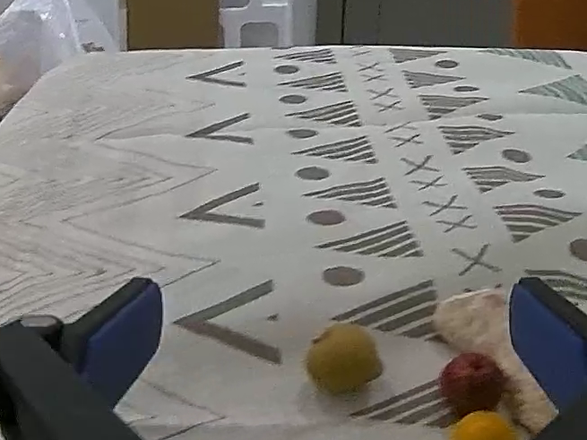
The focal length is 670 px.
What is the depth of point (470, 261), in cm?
30.4
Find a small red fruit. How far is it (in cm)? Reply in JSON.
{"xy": [470, 381], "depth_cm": 23.2}
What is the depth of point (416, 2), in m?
1.772
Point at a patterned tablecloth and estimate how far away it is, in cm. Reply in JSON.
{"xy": [309, 159], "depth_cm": 39.0}
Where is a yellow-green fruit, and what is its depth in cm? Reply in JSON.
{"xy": [343, 358], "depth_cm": 23.8}
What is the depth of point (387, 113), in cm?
44.2
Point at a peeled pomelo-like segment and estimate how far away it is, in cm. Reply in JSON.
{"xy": [479, 321], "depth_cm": 26.5}
